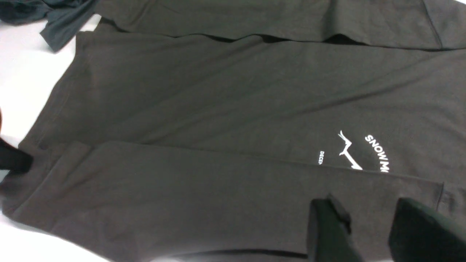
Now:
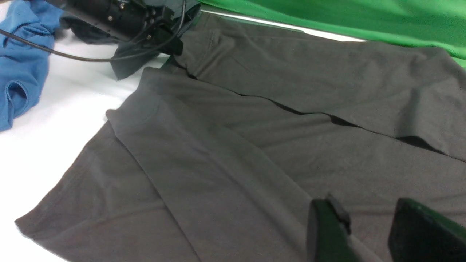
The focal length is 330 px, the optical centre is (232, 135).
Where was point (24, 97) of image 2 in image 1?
out of view
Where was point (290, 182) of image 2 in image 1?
[235, 102]
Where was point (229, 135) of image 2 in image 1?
[171, 75]
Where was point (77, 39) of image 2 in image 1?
[4, 24]
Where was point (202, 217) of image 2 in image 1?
[161, 152]
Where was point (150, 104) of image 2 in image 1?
[90, 66]
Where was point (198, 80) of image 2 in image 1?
[131, 33]
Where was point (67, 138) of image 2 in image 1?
[17, 116]
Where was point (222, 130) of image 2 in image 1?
[164, 73]
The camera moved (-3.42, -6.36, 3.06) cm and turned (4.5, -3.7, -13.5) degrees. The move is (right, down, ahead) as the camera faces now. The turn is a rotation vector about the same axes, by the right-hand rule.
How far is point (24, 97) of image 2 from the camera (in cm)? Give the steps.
In image 1: out of view, so can't triangulate
Estimated depth ≈ 50.3 cm
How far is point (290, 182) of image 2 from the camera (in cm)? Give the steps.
In image 1: (235, 102)
Lens distortion: small
Without the rotation = (235, 102) rotated by (-4.5, 3.7, 13.5) degrees = (261, 132)
Disparity in y = 132 - 182 = -50 px
Pixels from centre = 132 - 135 = -3 px
Depth = (focal length × move down - pixels from centre × move ahead) / disparity = (330 × (-6.36) - (-3) × 3.06) / (-50) = (-2098.8 - (-9.18)) / (-50) = -2089.62 / (-50) = 41.8 cm
